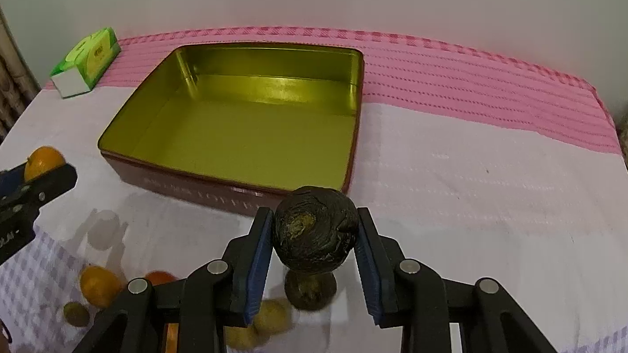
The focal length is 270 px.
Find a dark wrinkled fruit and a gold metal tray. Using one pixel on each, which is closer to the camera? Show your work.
Dark wrinkled fruit: at (315, 223), depth ≈ 9.7 cm
Gold metal tray: at (227, 126), depth ≈ 27.3 cm
Compare the depths: 9.7 < 27.3
Answer: dark wrinkled fruit
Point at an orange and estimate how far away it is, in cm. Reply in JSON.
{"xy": [99, 285], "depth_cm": 13.6}
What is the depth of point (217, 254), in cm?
18.6
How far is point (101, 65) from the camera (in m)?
0.37
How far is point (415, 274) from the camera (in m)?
0.07
